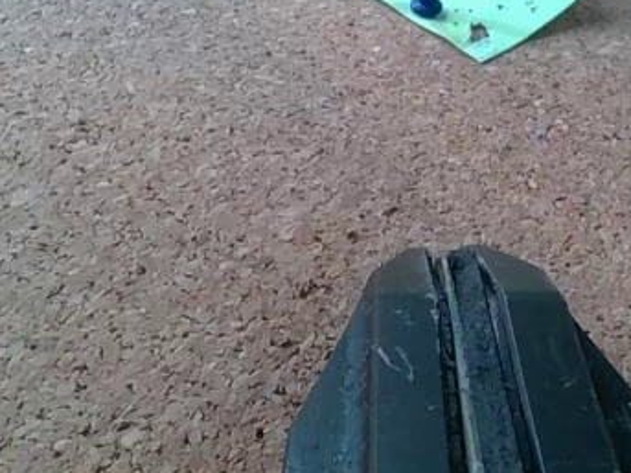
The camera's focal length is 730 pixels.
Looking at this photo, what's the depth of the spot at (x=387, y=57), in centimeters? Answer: 15.8 cm
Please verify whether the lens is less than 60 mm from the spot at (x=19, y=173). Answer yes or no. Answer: no
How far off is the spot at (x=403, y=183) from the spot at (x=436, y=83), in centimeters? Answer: 3.2 cm
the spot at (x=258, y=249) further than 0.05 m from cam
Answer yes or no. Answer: yes
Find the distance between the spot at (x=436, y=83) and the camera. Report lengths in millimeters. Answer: 152 mm
